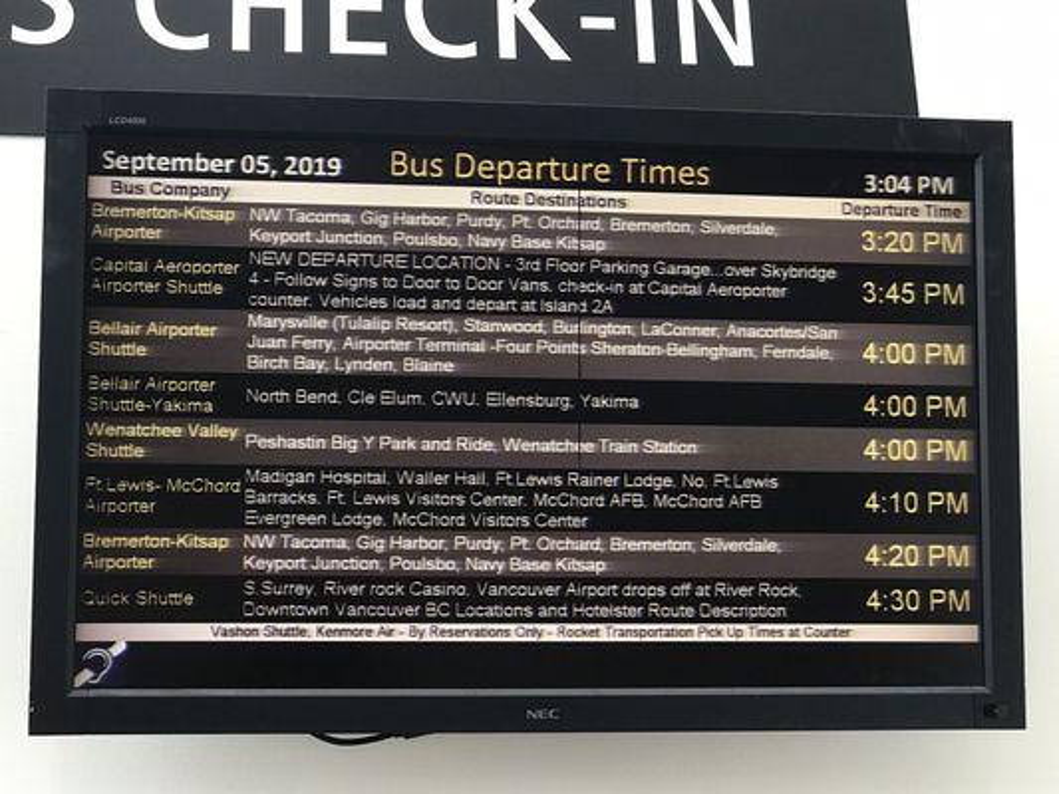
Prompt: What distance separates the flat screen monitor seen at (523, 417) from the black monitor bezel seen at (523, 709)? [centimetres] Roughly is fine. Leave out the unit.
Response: 28

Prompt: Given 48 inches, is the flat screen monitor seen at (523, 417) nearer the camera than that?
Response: no

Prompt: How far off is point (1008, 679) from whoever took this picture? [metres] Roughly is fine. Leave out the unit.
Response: 1.93

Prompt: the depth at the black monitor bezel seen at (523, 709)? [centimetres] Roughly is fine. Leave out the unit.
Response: 189

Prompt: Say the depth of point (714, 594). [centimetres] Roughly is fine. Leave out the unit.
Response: 193

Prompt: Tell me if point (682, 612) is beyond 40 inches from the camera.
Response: yes

